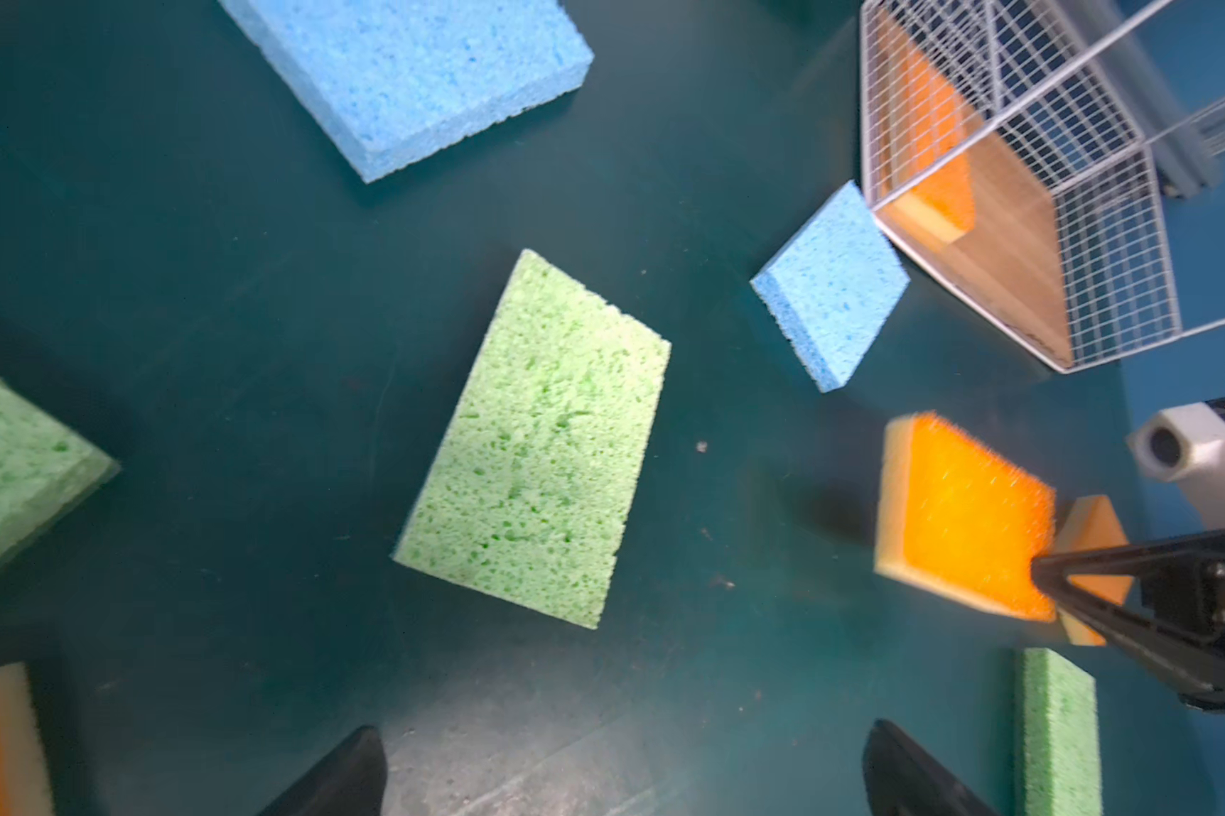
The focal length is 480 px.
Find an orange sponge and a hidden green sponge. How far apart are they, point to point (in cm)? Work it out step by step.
Orange sponge: pixel (967, 513), depth ≈ 22.0 cm
Hidden green sponge: pixel (1061, 758), depth ≈ 30.3 cm
Offset across the image ≈ 19.5 cm
Depth offset = 30.3 - 22.0 = 8.3 cm
Distance = sqrt(offset across the image^2 + depth offset^2) = sqrt(19.5^2 + 8.3^2) = 21.2 cm
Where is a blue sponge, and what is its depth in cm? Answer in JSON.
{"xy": [408, 75], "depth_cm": 16.6}
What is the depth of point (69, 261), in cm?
12.9
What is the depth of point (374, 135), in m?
0.157
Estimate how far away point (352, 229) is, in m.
0.166
